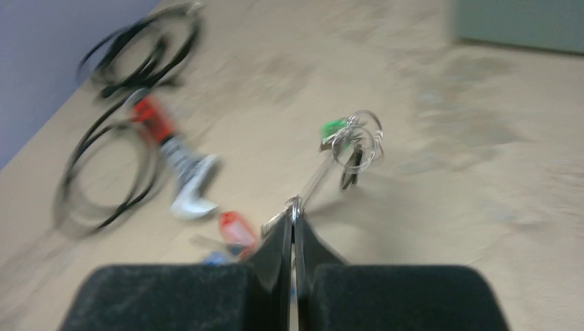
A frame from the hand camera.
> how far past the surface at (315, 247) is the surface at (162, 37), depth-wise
About 407 mm
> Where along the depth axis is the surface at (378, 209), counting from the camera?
About 267 mm
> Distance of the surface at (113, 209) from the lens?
About 348 mm
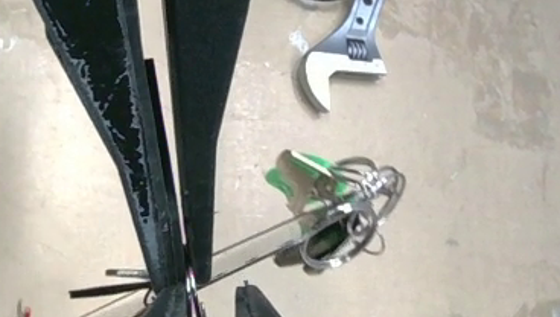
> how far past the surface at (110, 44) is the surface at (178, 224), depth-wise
About 28 mm
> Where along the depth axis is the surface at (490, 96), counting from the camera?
About 574 mm
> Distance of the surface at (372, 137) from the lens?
About 517 mm
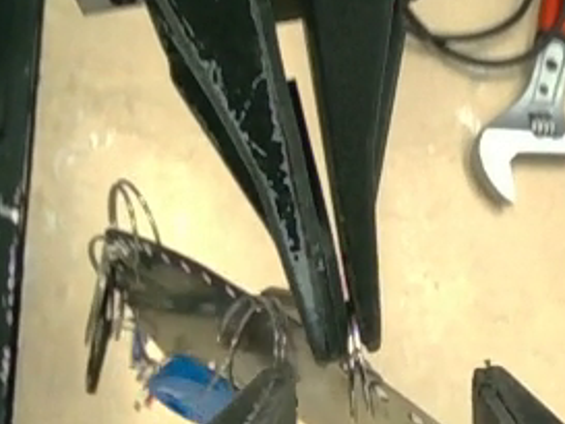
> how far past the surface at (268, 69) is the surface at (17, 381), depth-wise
About 292 mm
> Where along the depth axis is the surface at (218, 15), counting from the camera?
About 146 mm
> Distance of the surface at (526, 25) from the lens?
About 571 mm
